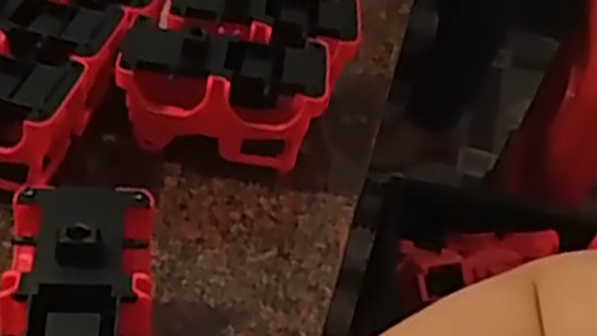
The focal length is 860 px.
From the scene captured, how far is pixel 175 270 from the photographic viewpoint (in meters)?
0.583

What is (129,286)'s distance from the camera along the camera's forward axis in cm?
45.4

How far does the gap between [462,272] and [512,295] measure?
708mm

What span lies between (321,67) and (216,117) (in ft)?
0.294

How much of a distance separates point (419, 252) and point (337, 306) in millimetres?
483

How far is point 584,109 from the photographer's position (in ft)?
3.958

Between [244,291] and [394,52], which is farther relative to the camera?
[394,52]

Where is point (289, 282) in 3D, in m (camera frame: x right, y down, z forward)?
(-0.006, 0.079, 0.591)

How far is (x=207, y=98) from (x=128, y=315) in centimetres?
21.5

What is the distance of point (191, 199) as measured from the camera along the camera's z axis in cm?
63.9

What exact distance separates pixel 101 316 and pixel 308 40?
31.1 cm

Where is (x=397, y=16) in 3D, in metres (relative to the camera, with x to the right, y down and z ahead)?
(0.101, -0.154, 0.884)

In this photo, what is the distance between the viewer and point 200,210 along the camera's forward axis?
0.633 meters

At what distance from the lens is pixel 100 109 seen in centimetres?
66.6

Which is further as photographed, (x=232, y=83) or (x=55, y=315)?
(x=232, y=83)

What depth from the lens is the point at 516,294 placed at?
13.66 inches

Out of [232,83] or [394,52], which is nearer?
[232,83]

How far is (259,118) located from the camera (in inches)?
24.97

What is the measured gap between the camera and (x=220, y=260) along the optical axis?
597mm

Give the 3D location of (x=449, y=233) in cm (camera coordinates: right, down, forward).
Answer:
(21.4, 9.3, 123.5)

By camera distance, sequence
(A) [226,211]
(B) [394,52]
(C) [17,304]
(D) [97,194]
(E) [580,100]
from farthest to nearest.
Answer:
1. (E) [580,100]
2. (B) [394,52]
3. (A) [226,211]
4. (D) [97,194]
5. (C) [17,304]

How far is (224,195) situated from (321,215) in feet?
0.247

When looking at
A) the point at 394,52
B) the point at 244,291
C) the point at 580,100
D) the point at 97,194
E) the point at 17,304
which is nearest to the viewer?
the point at 17,304
